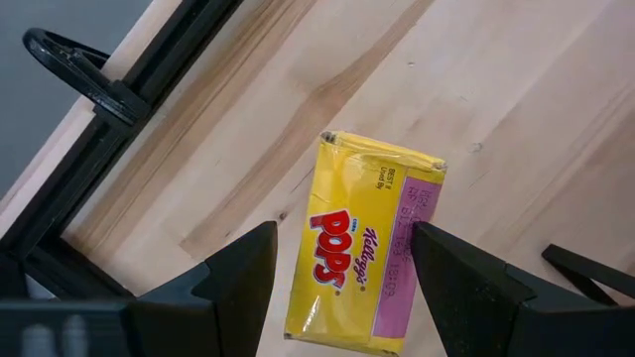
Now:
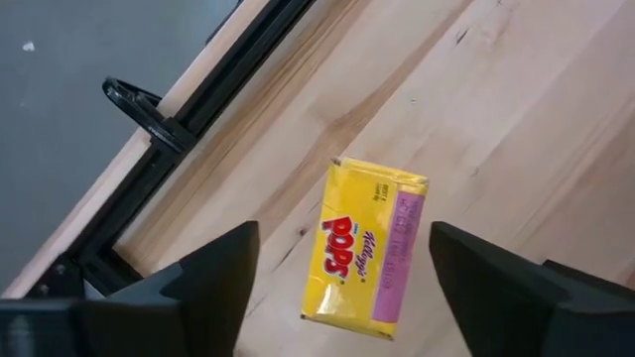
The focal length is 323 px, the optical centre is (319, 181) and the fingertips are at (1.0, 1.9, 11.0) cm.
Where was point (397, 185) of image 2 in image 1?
[406, 170]
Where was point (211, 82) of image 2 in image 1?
[170, 34]
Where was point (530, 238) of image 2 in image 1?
[534, 221]
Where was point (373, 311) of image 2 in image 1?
[375, 326]
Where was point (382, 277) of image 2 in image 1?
[385, 282]
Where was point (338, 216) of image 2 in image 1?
[332, 210]
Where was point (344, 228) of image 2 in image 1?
[340, 225]
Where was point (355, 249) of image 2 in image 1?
[353, 251]
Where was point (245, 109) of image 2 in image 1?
[213, 70]
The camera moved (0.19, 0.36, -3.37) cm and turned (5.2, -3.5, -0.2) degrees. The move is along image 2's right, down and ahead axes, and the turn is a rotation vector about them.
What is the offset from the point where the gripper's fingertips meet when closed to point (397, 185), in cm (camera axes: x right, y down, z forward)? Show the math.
In image 1: (406, 170)
Lens distortion: small
Corrected for the turn = (406, 170) rotated by (-5.2, 3.5, 0.2) degrees = (428, 200)
Shift in x = 428 - 397 = 31 px
Pixels from centre = 428 - 319 = 109 px
Depth = (focal length * move right - pixels from centre * move ahead) / shift = (323 * 0.19 - 109 * (-3.37)) / 31 = (61.37 - (-367.33)) / 31 = 428.7 / 31 = 13.8 cm
Right of the camera = (x - centre x) * depth / focal length = (397 - 319) * 13.8 / 323 = 3.3 cm
Down from the camera = (y - centre y) * depth / focal length = (185 - 181) * 13.8 / 323 = 0.2 cm
From the fingertips = (right, down, depth) - fingertips = (3.3, 0.2, 13.8) - (1.0, 1.9, 11.0) = (2.3, -1.7, 2.8) cm
Would the fingertips close on that exact spot? no
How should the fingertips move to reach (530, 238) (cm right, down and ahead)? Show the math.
In image 1: (534, 221)
Lens distortion: small
Corrected for the turn = (534, 221) rotated by (-5.2, 3.5, 0.2) degrees = (567, 255)
Shift in x = 567 - 530 = 37 px
Pixels from centre = 567 - 319 = 248 px
Depth = (focal length * move right - pixels from centre * move ahead) / shift = (323 * 0.19 - 248 * (-3.37)) / 37 = (61.37 - (-835.76)) / 37 = 897.13 / 37 = 24.2 cm
Right of the camera ≈ 16.0 cm
Down from the camera ≈ 4.4 cm
From the fingertips = (right, down, depth) - fingertips = (16.0, 4.4, 24.2) - (1.0, 1.9, 11.0) = (15.0, 2.5, 13.2) cm
Would the fingertips close on that exact spot? no
